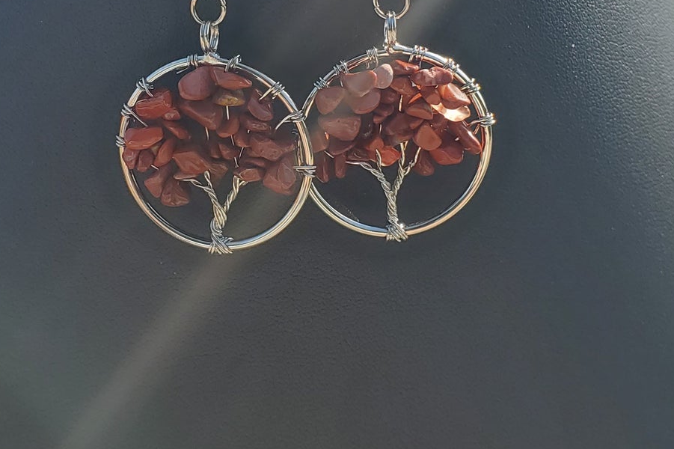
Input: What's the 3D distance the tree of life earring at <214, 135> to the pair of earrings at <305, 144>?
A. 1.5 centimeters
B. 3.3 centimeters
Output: A.
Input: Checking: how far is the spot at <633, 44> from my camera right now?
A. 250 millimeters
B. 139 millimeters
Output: A.
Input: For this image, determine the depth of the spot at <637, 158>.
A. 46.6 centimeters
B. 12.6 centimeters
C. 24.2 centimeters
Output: C.
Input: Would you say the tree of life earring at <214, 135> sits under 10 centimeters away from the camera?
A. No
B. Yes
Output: A.
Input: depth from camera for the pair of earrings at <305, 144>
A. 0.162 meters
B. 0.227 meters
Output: B.
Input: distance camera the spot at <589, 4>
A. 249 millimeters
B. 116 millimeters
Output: A.
